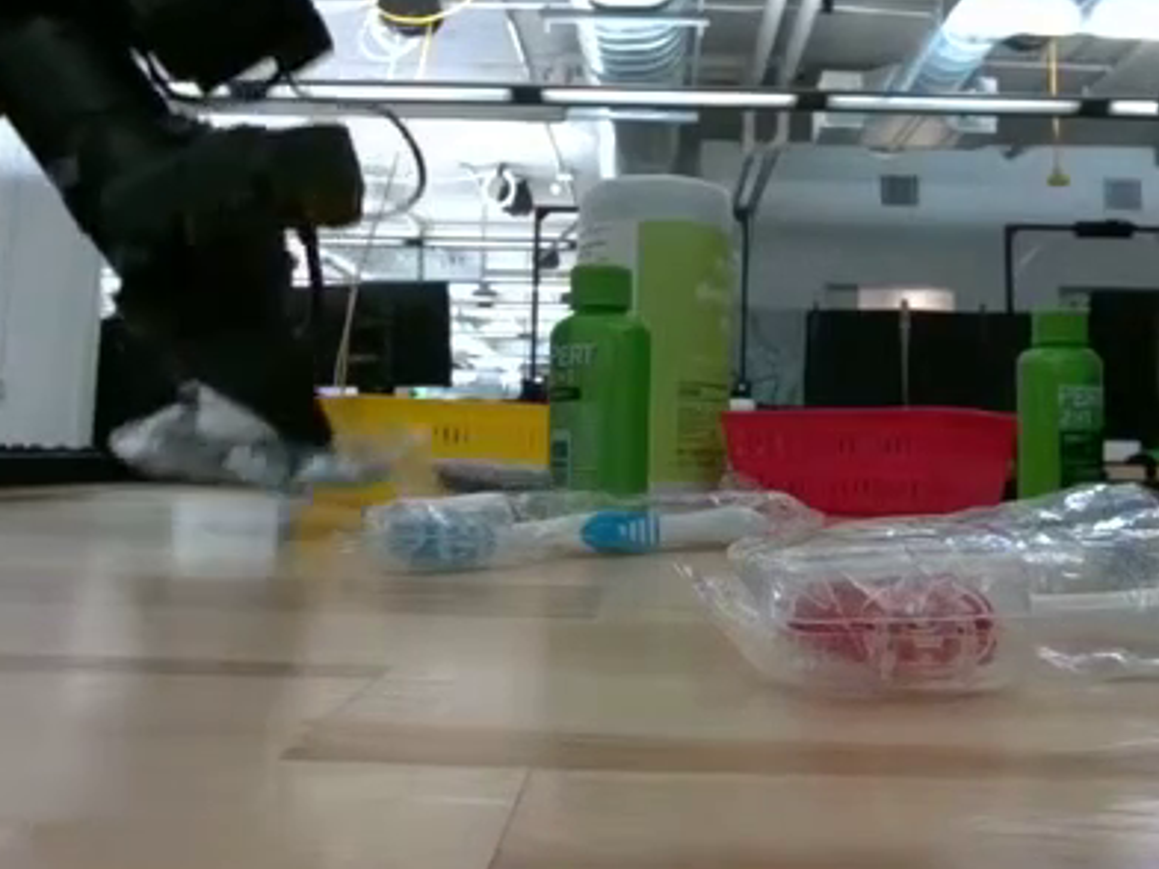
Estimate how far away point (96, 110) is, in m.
0.39
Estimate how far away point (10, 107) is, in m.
0.39
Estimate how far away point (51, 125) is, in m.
0.38
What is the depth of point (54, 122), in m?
0.38
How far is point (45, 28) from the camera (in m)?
0.39
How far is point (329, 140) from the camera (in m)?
0.42
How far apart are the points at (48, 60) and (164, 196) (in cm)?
12.1
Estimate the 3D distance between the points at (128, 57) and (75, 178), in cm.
6.3
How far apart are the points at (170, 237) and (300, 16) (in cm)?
12.5
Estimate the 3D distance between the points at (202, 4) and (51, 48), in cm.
6.1
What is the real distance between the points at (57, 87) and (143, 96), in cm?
3.0
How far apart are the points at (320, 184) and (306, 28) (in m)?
0.07
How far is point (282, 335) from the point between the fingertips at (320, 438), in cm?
4.6
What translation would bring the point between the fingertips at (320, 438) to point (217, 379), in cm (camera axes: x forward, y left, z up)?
-1.4, 3.7, 2.5
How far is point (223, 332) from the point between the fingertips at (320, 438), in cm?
5.8
